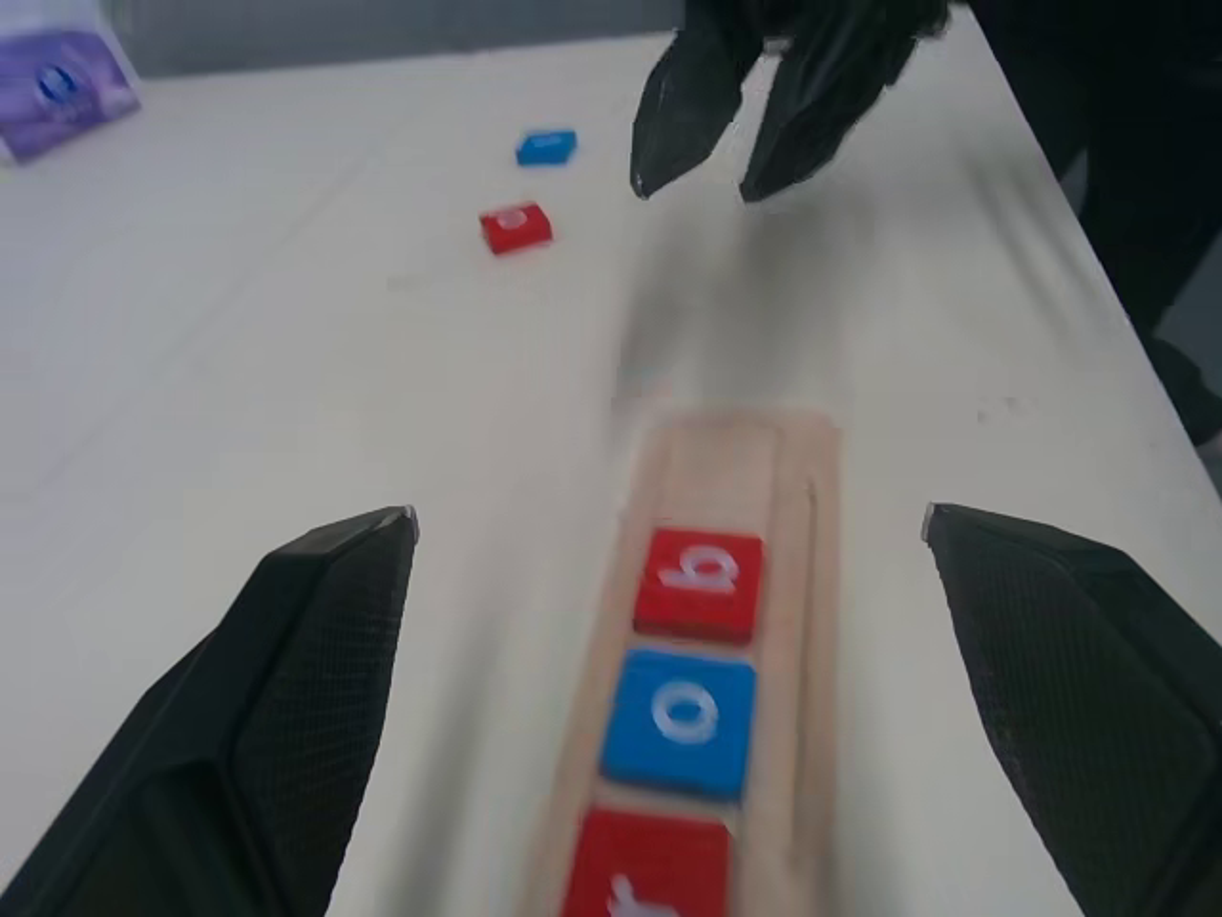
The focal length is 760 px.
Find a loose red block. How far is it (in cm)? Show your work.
Pixel: (518, 228)
Edges: (483, 235), (548, 221)
Apparent size = sqrt((548 - 483)^2 + (235 - 221)^2) = 66 px
True size: about 3.1 cm
Depth = focal length * true size / apparent size = 760 * 3.1 / 66 = 35.7 cm
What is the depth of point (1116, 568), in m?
0.074
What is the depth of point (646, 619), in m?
0.190
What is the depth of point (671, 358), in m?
0.278
